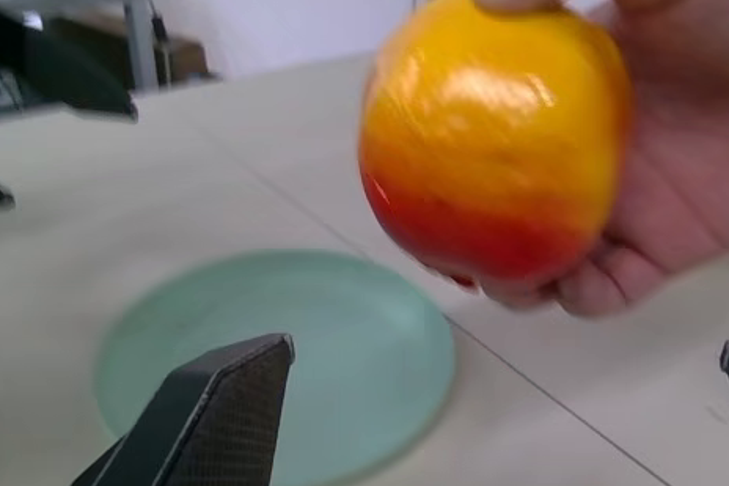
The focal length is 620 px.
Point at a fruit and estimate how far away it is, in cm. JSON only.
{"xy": [490, 136], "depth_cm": 12.6}
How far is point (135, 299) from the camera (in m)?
0.401
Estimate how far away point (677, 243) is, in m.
0.182
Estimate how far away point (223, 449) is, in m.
0.074
